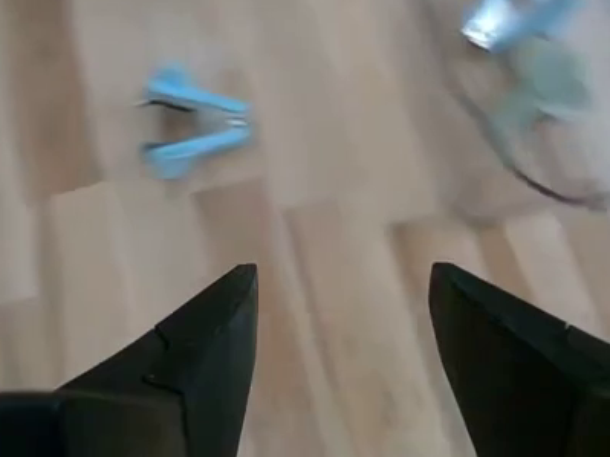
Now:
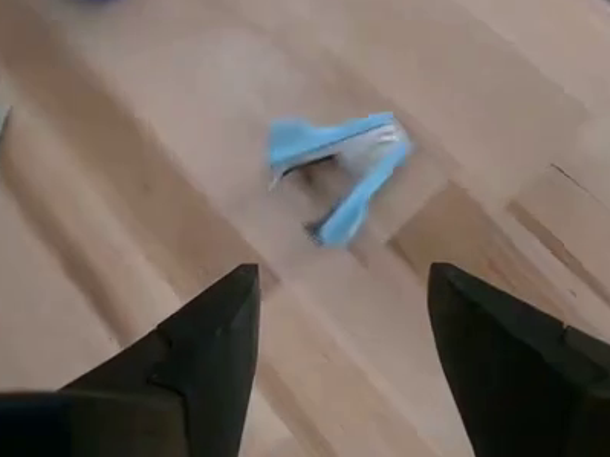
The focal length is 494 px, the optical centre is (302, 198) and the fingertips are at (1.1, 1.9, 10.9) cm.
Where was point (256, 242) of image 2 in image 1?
[102, 139]
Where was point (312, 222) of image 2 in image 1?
[150, 143]
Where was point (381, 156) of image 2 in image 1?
[224, 131]
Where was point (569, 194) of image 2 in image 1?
[327, 224]
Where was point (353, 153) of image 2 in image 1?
[207, 118]
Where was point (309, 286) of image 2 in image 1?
[120, 193]
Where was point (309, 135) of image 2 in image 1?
[186, 87]
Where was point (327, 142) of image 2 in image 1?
[195, 100]
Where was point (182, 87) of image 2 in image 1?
[121, 4]
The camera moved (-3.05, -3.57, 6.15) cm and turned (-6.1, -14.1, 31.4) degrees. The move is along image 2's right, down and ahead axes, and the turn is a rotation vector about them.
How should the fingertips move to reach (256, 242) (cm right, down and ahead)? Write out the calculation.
Same point in image 1: (102, 139)
Lens distortion: small
Without the rotation = (102, 139) rotated by (6.1, 14.1, -31.4) degrees = (212, 169)
Parallax in y = 169 - 242 = -73 px
Pixels from centre = 169 - 198 = -29 px
Depth = (focal length · move down - pixels from centre · move ahead) / parallax = (494 · (-3.57) - (-29) · 6.15) / (-73) = (-1763.58 - (-178.35)) / (-73) = -1585.23 / (-73) = 21.7 cm
Right of the camera = (x - centre x) · depth / focal length = (256 - 302) · 21.7 / 494 = -2.0 cm
Down from the camera = (y - centre y) · depth / focal length = (242 - 198) · 21.7 / 494 = 1.9 cm
Offset = (right, down, depth) - fingertips = (-2.0, 1.9, 21.7) - (1.1, 1.9, 10.9) = (-3.1, 0.0, 10.8) cm
Between the fingers? no
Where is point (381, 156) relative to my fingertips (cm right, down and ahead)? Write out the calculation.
Same point in image 1: (224, 131)
Lens distortion: small
Without the rotation = (224, 131) rotated by (6.1, 14.1, -31.4) degrees = (303, 99)
Parallax in x = 303 - 381 = -78 px
Pixels from centre = 303 - 302 = 1 px
Depth = (focal length · move right - pixels from centre · move ahead) / parallax = (494 · (-3.05) - 1 · 6.15) / (-78) = (-1506.7 - 6.15) / (-78) = -1512.85 / (-78) = 19.4 cm
Right of the camera = (x - centre x) · depth / focal length = (381 - 302) · 19.4 / 494 = 3.1 cm
Down from the camera = (y - centre y) · depth / focal length = (156 - 198) · 19.4 / 494 = -1.6 cm
Offset = (right, down, depth) - fingertips = (3.1, -1.6, 19.4) - (1.1, 1.9, 10.9) = (2.0, -3.5, 8.5) cm
Between the fingers? no
